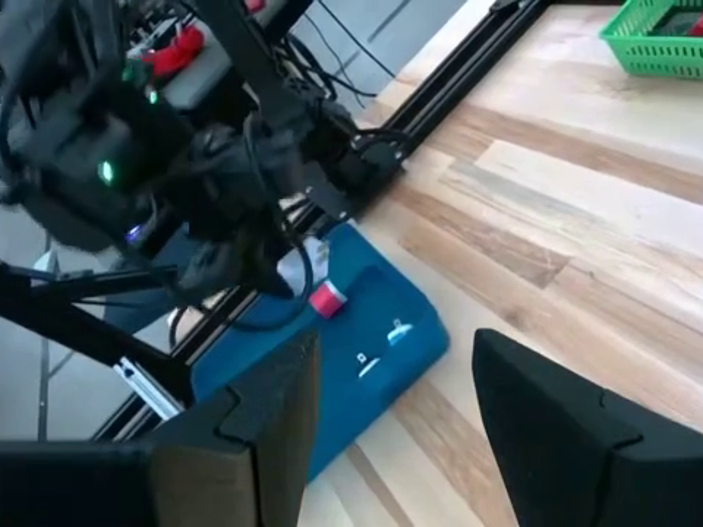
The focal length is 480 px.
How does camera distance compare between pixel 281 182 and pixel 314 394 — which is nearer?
pixel 314 394

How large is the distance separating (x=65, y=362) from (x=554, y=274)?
3192 mm

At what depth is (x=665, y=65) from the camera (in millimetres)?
468

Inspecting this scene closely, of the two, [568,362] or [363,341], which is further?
[363,341]

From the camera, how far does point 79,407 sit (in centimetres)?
249.9

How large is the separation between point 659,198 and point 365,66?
2.377 metres

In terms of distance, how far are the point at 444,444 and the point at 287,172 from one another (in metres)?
0.261

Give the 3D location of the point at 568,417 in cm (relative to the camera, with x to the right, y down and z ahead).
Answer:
(3.1, 2.2, 6.6)

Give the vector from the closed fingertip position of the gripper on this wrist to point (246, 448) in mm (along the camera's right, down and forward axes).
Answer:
(-24, 3, -52)

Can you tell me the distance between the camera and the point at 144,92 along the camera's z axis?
0.318 metres

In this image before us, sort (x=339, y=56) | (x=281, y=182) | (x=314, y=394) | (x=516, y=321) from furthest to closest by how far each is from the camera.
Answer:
(x=339, y=56)
(x=516, y=321)
(x=281, y=182)
(x=314, y=394)

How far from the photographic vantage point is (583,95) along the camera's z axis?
53.2 centimetres

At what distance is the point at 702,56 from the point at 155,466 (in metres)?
0.559

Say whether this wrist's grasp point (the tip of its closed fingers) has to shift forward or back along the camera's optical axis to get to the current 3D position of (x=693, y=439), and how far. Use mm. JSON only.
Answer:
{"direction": "back", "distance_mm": 49}

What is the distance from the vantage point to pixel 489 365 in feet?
0.308

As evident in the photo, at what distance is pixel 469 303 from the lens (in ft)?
1.531

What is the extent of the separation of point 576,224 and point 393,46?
242.6cm

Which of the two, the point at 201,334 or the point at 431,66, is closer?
the point at 201,334

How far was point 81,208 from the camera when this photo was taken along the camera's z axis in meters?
0.281

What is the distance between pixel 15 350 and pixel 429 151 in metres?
3.921

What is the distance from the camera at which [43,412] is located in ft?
8.893

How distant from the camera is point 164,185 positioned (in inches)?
13.19

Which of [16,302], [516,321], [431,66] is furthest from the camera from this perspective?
[431,66]

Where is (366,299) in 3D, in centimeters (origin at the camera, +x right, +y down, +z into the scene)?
(1.8, 4.1, 54.7)

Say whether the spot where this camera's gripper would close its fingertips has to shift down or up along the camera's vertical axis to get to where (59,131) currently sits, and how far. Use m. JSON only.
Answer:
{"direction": "up", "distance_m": 0.095}

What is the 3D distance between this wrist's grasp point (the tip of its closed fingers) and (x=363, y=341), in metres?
0.410

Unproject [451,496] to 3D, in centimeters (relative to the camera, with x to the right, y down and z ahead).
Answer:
(8.0, 18.6, 37.5)
